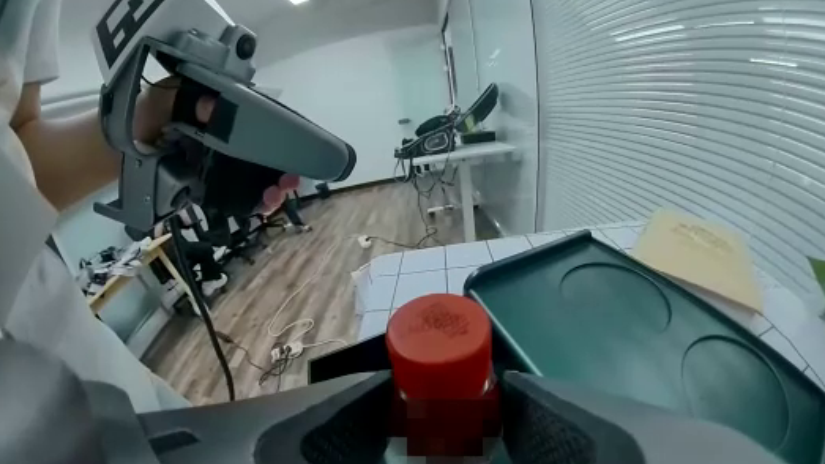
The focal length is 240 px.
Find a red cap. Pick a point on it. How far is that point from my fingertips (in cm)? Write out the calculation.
Where the fingertips would meet: at (433, 368), depth ≈ 10.7 cm
Red cap: at (439, 335), depth ≈ 6.4 cm
Ahead = object depth - fingertip depth = 6.4 - 10.7 = -4.3 cm
Right of the fingertips ≈ 0.5 cm
Down from the fingertips ≈ -3.1 cm
Total distance = √(ahead² + right² + down²) = √((-4.3)² + 0.5² + (-3.1)²) = 5.3 cm
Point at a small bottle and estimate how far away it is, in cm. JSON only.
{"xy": [447, 417], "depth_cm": 7.0}
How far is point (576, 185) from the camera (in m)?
0.833
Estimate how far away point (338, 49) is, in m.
2.900
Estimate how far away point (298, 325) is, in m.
1.377
